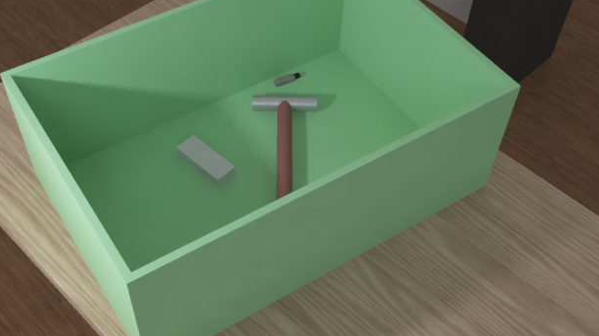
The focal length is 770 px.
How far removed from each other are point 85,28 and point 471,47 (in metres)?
1.988

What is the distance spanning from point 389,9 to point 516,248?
0.428 m

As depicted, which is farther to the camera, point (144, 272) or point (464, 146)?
point (464, 146)

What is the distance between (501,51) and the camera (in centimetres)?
249.4

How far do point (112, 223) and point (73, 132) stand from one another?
158 millimetres

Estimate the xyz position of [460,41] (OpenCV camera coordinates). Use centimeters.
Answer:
(23.5, -18.4, 113.6)

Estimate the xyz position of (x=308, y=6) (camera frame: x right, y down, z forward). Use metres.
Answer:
(0.015, -0.275, 1.316)

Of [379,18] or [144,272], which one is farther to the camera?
[379,18]

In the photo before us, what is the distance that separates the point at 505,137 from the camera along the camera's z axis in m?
2.522

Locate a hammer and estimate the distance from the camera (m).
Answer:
(284,132), 1.268 m

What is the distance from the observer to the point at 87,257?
42.73 inches

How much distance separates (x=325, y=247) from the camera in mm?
1071

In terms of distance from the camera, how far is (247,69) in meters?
1.334

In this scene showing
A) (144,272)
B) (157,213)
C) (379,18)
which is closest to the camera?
(144,272)

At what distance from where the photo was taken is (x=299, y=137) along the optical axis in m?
1.296

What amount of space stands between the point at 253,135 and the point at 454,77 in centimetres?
34.3

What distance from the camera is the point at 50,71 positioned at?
3.586 feet

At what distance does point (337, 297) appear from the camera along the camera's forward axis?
3.621 ft

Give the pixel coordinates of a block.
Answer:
(205, 161)
